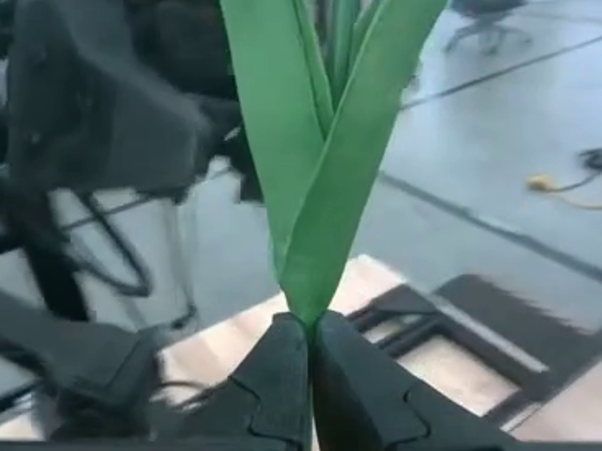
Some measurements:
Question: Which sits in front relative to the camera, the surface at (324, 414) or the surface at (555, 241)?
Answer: surface at (324, 414)

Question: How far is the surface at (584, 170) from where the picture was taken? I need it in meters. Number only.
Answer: 2.79

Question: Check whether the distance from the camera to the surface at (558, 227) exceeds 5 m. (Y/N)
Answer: N

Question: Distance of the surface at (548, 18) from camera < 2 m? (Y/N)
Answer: N

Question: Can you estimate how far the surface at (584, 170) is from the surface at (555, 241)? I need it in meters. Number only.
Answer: 0.69

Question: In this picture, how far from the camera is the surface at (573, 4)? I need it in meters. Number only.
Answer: 5.02

